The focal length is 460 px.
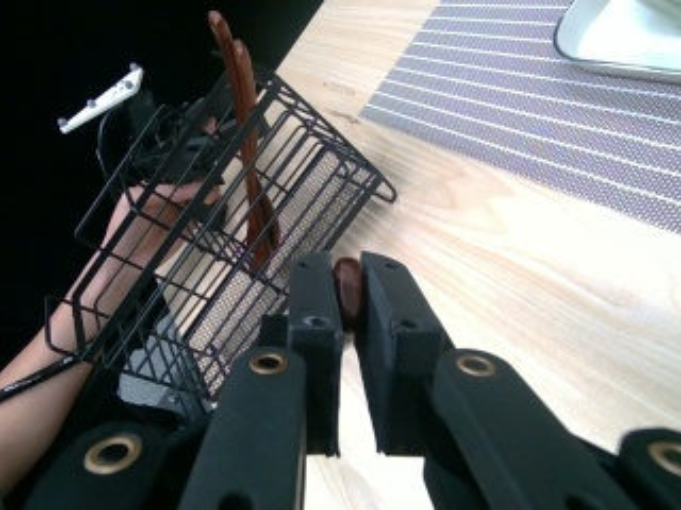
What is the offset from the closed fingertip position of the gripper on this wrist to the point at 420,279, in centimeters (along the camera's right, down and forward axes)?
(5.1, 0.9, 18.5)

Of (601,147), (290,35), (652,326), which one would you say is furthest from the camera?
(290,35)

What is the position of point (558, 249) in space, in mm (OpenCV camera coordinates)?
(112, -3, 250)

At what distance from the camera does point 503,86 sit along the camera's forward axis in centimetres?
32.1

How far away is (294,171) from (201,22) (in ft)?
2.681

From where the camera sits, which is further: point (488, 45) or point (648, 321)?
point (488, 45)

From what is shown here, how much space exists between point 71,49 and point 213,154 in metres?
0.806

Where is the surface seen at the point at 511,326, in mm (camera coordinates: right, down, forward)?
(88, 37, 249)

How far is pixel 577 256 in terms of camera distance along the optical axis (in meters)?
0.243

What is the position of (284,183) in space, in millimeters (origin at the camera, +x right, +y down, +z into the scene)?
(-55, -68, 442)

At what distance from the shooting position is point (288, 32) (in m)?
1.178

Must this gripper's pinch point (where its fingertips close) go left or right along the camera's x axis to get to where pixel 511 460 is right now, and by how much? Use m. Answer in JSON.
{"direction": "right", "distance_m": 0.020}

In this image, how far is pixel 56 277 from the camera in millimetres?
1177

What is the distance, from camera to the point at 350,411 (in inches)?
11.36

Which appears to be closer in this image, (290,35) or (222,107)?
(222,107)

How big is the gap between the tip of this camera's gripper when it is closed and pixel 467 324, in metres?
0.171

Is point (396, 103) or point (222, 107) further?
point (222, 107)

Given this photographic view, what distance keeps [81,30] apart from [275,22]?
1.488 feet

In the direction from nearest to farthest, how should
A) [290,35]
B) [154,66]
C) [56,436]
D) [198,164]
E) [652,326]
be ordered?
[652,326] < [198,164] < [56,436] < [154,66] < [290,35]

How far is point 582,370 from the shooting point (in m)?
0.220

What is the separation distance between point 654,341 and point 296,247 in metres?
0.250

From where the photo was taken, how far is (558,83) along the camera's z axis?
294 millimetres

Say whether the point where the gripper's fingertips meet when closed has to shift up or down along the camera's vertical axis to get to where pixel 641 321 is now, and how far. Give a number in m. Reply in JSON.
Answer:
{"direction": "down", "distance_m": 0.023}

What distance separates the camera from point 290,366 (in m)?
0.068

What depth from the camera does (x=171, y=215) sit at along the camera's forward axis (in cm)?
42.0

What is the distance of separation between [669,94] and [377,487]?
0.255 meters

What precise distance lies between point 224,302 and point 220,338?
3.6 centimetres
